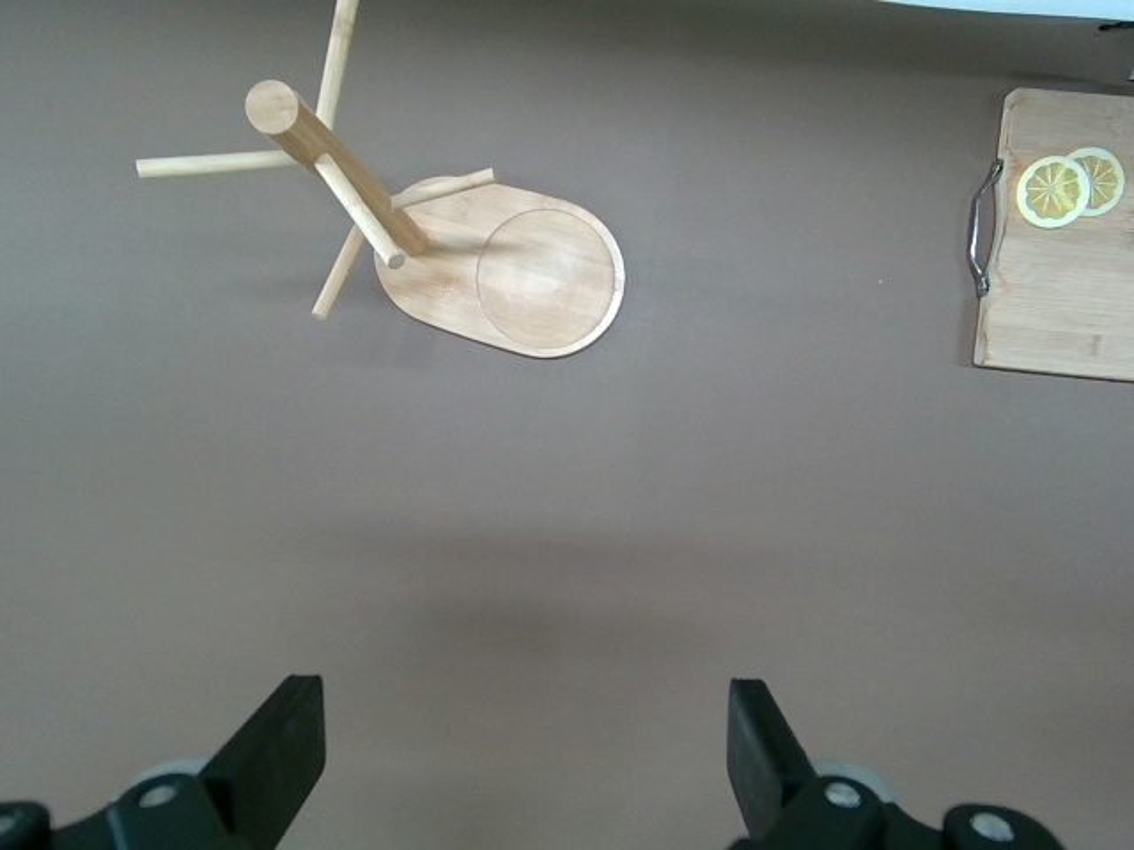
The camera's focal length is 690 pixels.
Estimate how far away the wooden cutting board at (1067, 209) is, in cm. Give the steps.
Real size ≈ 23.3 cm
Endpoints: (1053, 372), (1077, 95)
Size in pixels = √((1077 - 1053)² + (372 - 95)²) = 278 px
Depth = focal length · real size / size in pixels = 690 · 23.3 / 278 = 57.8 cm
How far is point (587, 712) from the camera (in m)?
0.627
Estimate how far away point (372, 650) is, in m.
0.625
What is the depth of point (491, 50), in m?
0.590
